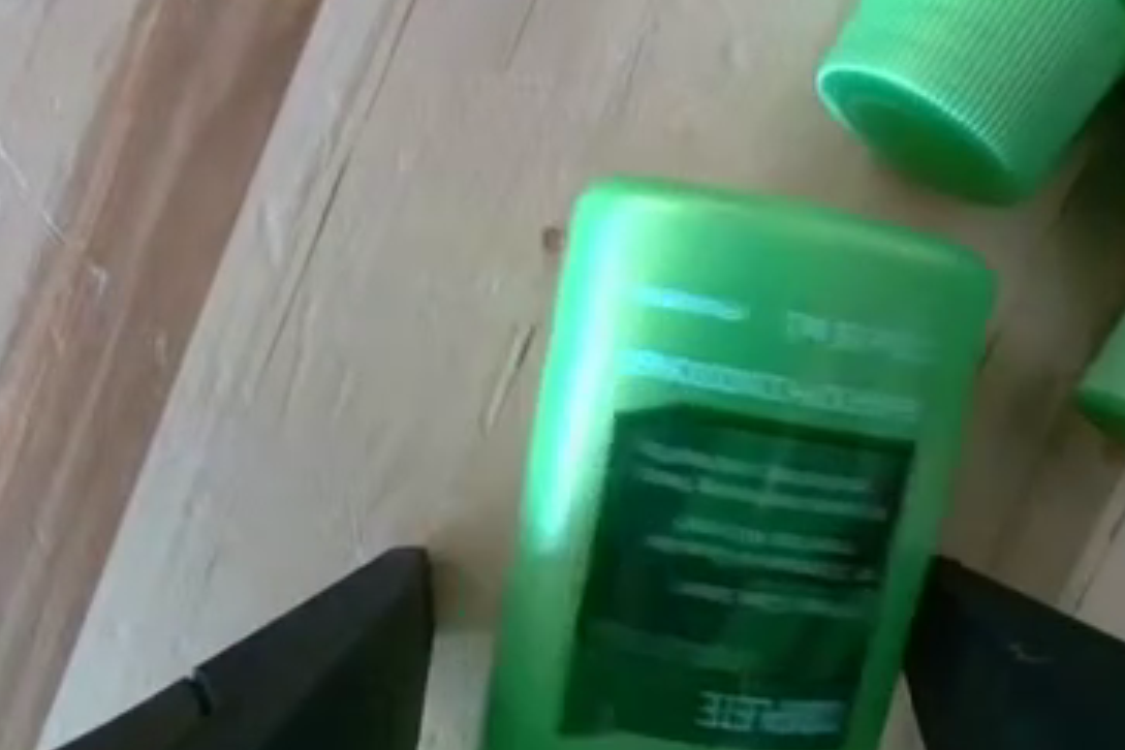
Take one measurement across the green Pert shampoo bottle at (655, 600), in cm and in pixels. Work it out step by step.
True span ≈ 3.4 cm
Endpoints: (513, 574), (903, 647)
Apparent span = √((903 - 513)² + (647 - 574)²) = 397 px
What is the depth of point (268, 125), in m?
0.10
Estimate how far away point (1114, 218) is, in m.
0.10
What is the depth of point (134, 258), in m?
0.10
